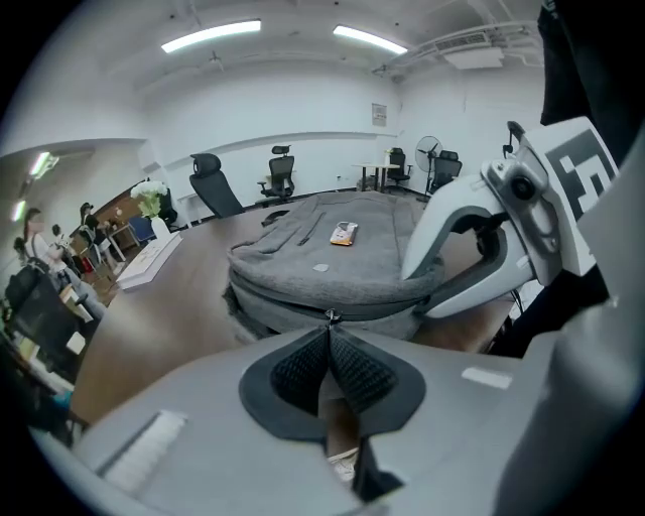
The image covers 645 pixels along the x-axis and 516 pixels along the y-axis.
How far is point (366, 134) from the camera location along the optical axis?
119.77 inches

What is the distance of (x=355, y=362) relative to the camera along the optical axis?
75 millimetres

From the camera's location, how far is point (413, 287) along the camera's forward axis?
10.7 centimetres

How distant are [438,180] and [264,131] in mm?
3426

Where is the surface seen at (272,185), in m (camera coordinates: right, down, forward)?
(-0.892, -1.155, 2.390)

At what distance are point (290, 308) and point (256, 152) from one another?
11.304ft

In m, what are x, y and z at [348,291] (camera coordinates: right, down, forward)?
(0.019, 0.032, 0.124)

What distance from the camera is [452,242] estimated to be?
0.334 meters

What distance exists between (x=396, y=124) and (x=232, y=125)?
386.7 centimetres

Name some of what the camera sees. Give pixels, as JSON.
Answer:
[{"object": "ceiling light strips", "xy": [212, 35]}]

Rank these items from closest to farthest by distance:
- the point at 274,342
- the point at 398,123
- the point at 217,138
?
the point at 274,342, the point at 217,138, the point at 398,123

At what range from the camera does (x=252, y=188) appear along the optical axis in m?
2.909

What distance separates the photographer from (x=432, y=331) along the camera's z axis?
0.173m

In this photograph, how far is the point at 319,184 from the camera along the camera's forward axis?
3.405 meters

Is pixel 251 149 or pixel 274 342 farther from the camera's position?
pixel 251 149

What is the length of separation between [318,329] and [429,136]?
13.303 feet

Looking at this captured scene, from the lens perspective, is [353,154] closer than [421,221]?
No

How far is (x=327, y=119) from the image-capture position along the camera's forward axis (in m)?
2.586
